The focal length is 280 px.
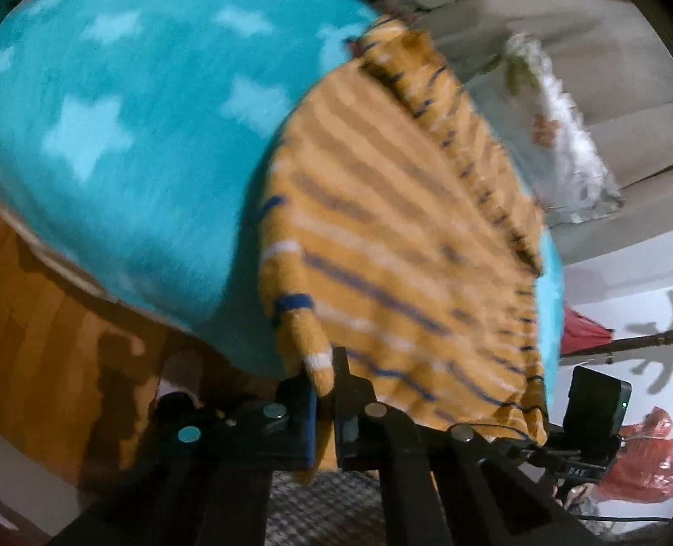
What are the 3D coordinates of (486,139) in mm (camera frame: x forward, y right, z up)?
(296, 197, 175)

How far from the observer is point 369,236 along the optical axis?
16.1 centimetres

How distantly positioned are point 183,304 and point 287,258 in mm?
53

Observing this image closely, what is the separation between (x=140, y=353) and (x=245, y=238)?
2.286 ft

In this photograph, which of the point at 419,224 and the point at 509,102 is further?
the point at 509,102

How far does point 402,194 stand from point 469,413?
186 mm

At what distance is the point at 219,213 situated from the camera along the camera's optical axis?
0.117 metres

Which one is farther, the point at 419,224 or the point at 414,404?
the point at 419,224

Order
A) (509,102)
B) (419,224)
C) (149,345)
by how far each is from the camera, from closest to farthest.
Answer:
(419,224), (509,102), (149,345)

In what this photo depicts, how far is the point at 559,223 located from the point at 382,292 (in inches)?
28.06

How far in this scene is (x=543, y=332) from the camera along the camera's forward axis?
0.441 m

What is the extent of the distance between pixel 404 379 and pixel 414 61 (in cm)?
28.8

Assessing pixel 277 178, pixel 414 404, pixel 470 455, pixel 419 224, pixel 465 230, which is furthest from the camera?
pixel 465 230

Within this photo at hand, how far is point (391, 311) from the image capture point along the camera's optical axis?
158 mm

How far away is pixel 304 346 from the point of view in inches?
3.69

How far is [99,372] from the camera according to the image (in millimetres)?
496

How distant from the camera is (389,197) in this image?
17.7 centimetres

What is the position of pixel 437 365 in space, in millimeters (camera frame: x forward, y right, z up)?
(170, 68, -61)

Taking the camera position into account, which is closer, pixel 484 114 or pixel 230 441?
pixel 230 441

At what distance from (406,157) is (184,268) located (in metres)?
0.173

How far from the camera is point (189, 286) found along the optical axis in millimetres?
110

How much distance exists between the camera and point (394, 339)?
0.156 m

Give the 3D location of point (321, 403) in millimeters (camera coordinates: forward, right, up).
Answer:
(88, -5, -45)
